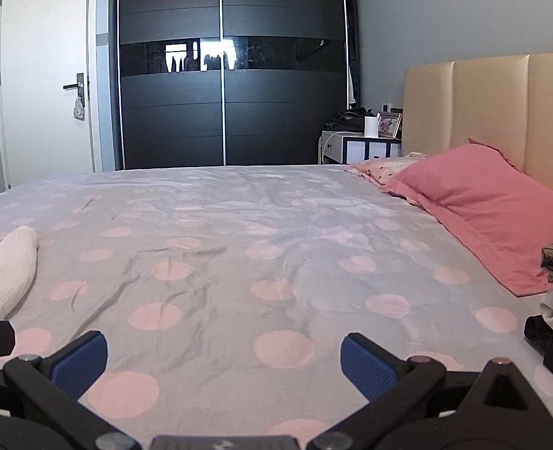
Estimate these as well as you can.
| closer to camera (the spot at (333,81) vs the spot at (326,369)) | the spot at (326,369) |
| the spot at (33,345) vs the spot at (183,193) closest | the spot at (33,345) |
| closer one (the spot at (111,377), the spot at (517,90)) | the spot at (111,377) |
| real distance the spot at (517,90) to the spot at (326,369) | 1.117 m |
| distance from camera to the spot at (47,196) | 1.147 m |
